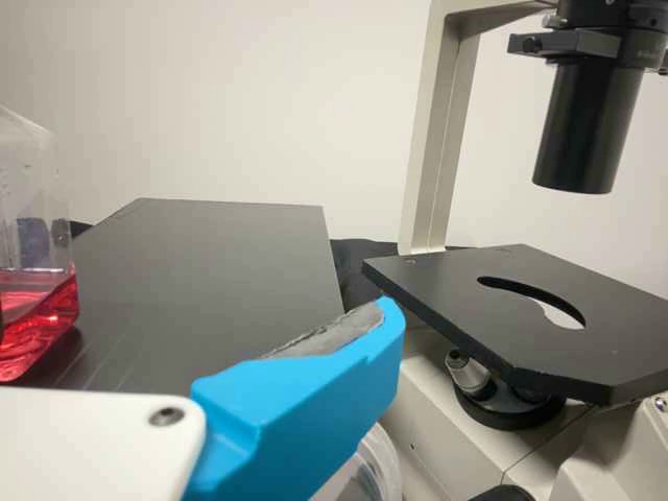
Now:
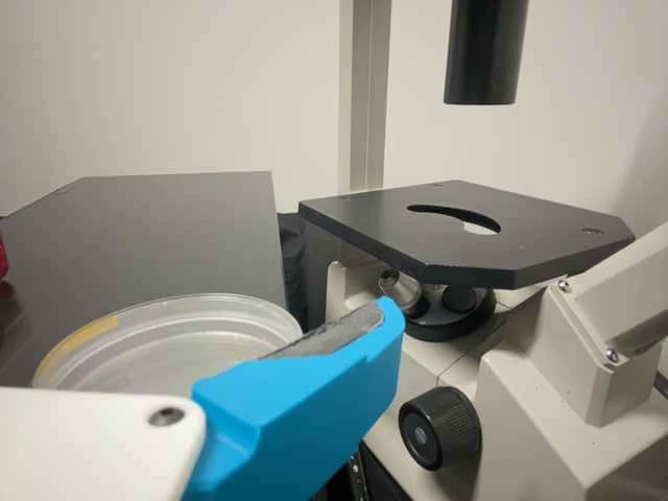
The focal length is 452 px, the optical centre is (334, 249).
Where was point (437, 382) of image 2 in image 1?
[503, 478]
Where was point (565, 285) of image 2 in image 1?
[662, 403]
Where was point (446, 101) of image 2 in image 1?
[535, 182]
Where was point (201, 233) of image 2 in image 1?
[262, 282]
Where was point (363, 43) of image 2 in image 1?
[442, 103]
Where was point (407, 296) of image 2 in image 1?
[474, 379]
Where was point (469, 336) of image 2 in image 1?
[537, 429]
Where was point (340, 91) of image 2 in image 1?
[412, 148]
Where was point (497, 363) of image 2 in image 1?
[577, 475]
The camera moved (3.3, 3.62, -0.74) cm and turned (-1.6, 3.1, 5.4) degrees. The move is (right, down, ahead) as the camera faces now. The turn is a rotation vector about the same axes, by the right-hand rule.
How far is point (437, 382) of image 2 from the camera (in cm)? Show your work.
Same point in image 1: (503, 478)
Lens distortion: small
With the camera's turn undone = (503, 478) rotated by (1.6, -3.1, -5.4) degrees = (493, 443)
Parallax in y = 443 - 382 = 61 px
Pixels from centre = 443 - 249 = 194 px
Depth = (focal length * move down - pixels from centre * move ahead) / parallax = (452 * 3.62 - 194 * (-0.74)) / 61 = (1636.24 - (-143.56)) / 61 = 1779.8 / 61 = 29.2 cm
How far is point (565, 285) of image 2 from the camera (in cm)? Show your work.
Same point in image 1: (662, 403)
Lens distortion: small
With the camera's turn undone = (662, 403) rotated by (1.6, -3.1, -5.4) degrees = (635, 355)
Parallax in x = 635 - 565 = 70 px
Pixels from centre = 635 - 334 = 301 px
Depth = (focal length * move right - pixels from centre * move ahead) / parallax = (452 * 3.3 - 301 * (-0.74)) / 70 = (1491.6 - (-222.74)) / 70 = 1714.34 / 70 = 24.5 cm
